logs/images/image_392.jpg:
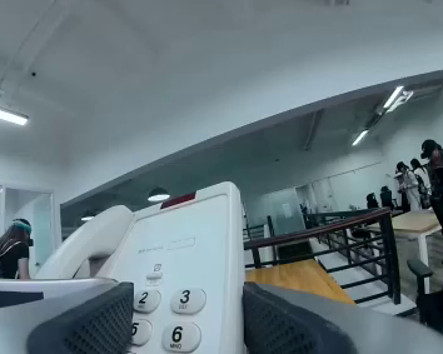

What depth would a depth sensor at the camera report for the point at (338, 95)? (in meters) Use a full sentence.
Looking through the camera, the point at (338, 95) is about 1.73 m away.
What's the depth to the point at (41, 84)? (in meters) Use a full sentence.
The point at (41, 84) lies at roughly 1.96 m from the camera.
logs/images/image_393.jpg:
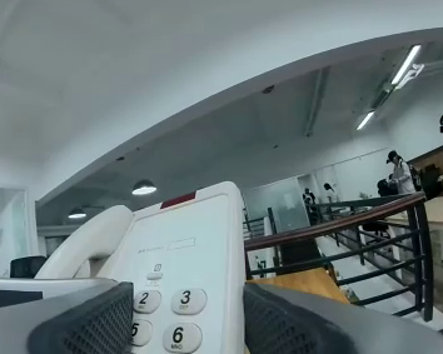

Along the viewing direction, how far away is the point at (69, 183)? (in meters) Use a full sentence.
The camera is separated from the point at (69, 183) by 2.16 m.
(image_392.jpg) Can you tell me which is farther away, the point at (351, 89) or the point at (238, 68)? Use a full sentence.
Seen from the camera, of the point at (351, 89) and the point at (238, 68) the further one is the point at (238, 68).
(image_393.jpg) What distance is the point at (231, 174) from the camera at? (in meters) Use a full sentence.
Relative to the camera, the point at (231, 174) sits at a depth of 6.90 m.
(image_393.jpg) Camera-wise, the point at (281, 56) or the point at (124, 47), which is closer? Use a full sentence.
Between the point at (281, 56) and the point at (124, 47), the one that comes first in depth is the point at (281, 56).
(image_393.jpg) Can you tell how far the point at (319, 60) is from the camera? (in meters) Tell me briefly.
The point at (319, 60) is at a depth of 1.32 m.
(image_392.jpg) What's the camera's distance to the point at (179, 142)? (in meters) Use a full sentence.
The camera is separated from the point at (179, 142) by 2.18 m.
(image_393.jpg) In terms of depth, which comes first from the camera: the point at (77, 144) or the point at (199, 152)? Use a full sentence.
For the point at (77, 144) versus the point at (199, 152), closer to the camera is the point at (77, 144).
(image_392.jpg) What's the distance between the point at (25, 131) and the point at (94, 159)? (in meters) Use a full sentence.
The real-world distance between the point at (25, 131) and the point at (94, 159) is approximately 1.66 m.
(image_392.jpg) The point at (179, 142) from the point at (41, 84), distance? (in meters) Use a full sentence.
The point at (41, 84) lies at a distance from the point at (179, 142) of about 2.44 m.
